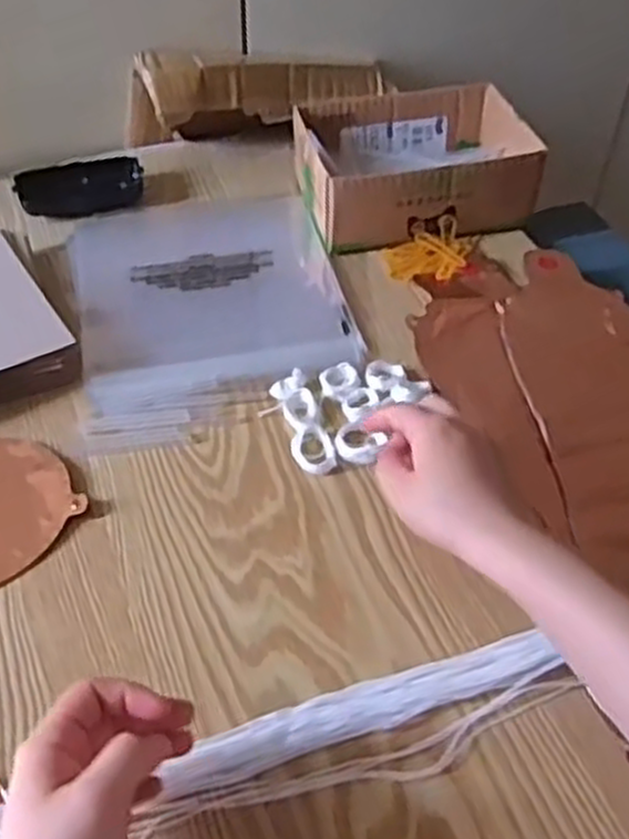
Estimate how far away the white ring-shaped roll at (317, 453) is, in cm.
56.6
